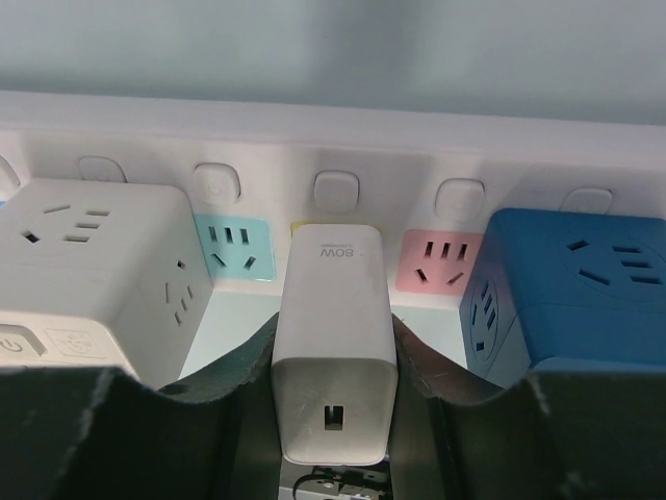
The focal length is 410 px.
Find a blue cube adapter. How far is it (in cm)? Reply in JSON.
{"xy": [578, 285], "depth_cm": 10.6}
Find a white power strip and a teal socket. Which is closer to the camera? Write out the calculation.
White power strip: at (396, 157), depth ≈ 12.3 cm
Teal socket: at (235, 248), depth ≈ 15.1 cm
Compare the depths: 12.3 < 15.1
Closer to the camera: white power strip
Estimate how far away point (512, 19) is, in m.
0.127
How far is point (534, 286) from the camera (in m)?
0.106
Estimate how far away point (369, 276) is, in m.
0.120
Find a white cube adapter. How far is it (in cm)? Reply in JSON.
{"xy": [93, 272], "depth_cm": 10.4}
